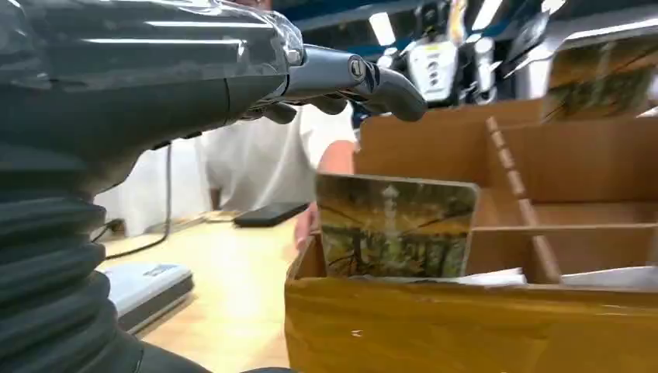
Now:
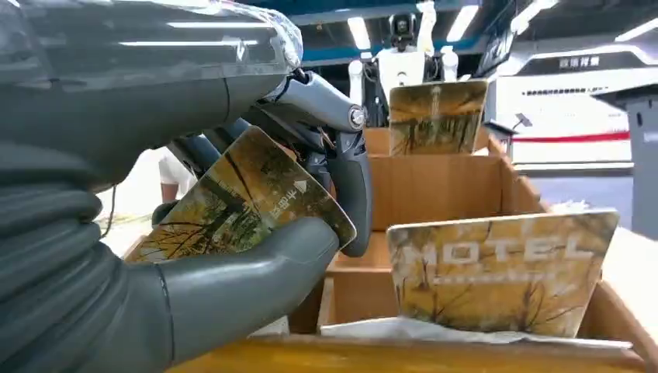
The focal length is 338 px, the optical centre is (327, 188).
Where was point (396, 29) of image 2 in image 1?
[423, 19]
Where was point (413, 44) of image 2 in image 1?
[444, 33]
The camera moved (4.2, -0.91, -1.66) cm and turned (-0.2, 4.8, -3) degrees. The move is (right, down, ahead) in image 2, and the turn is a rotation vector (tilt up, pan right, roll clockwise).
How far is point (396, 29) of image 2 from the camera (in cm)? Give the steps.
Same point in image 1: (423, 19)
Lens distortion: small
Without the rotation = (423, 19) rotated by (0.2, -4.8, 3) degrees = (402, 26)
Disparity in x = 402 - 396 = 6 px, too small to triangulate
Estimated depth ~ 203.0 cm
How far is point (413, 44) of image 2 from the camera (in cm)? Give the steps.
Same point in image 1: (444, 33)
Lens distortion: small
Without the rotation = (444, 33) rotated by (0.2, -4.8, 3) degrees = (421, 41)
Disparity in x = 421 - 413 = 8 px, too small to triangulate
Estimated depth ~ 197.6 cm
